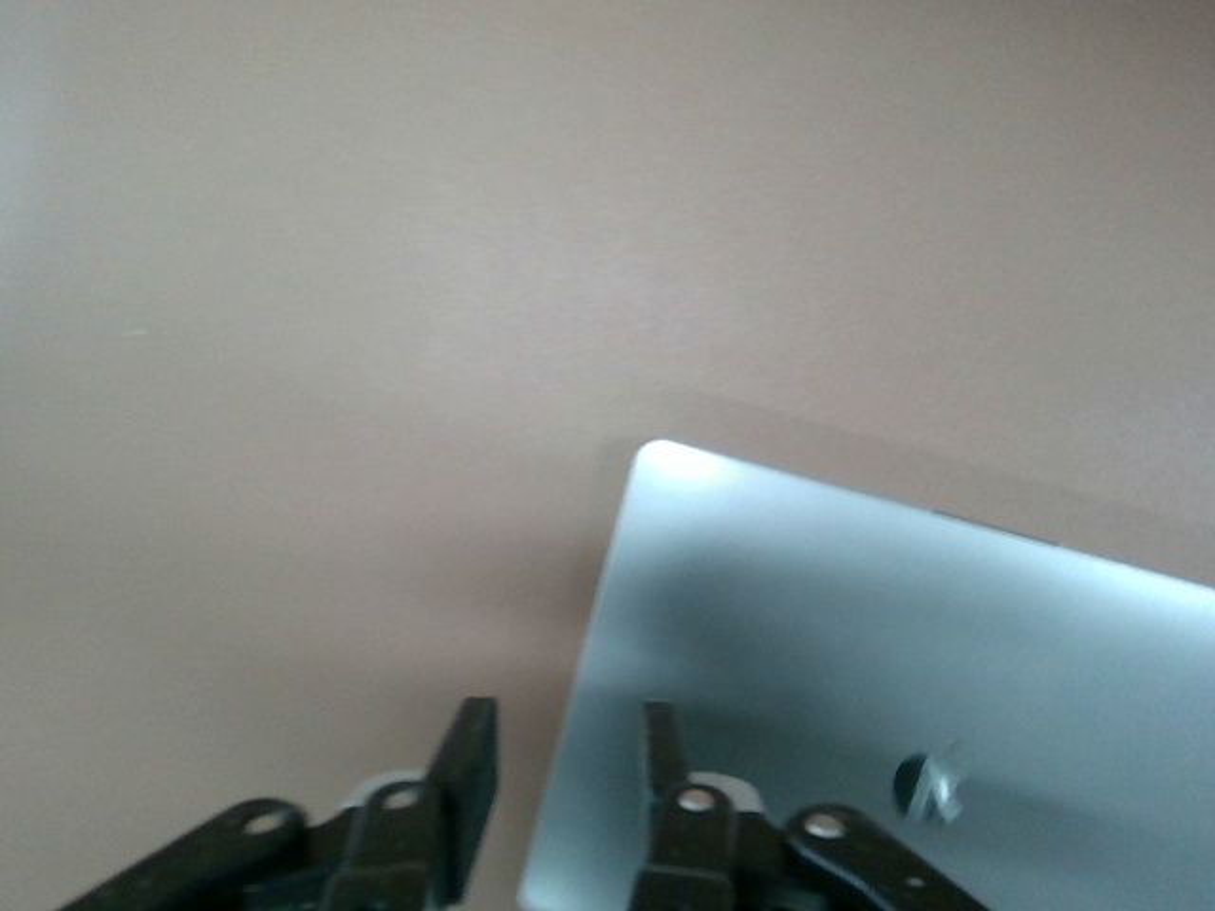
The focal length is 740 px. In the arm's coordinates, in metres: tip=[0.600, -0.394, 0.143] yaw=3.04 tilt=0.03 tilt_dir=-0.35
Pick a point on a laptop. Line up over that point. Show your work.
Laptop: pixel (832, 634)
Spot straight below the gripper: (600, 584)
Offset right in the image: about 0.096 m
Offset up in the image: about -0.023 m
Image right, in the arm's axes = (cos(yaw), sin(yaw)) = (cos(3.04), sin(3.04)) = (-0.995, 0.101)
Image up, in the arm's axes = (-sin(yaw), cos(yaw)) = (-0.101, -0.995)
Move = offset right * image right + offset up * image up = 0.096 * (-0.995, 0.101) + (-0.023) * (-0.101, -0.995) = (-0.093, 0.033) m
New position = tip + move = (0.600, -0.394) + (-0.093, 0.033) = (0.507, -0.361) m
Distance to move = sqrt((-0.093)^2 + 0.033^2) = 0.099 m
Already lined up (within 0.02 m)? 0.099 >= 0.02, so no
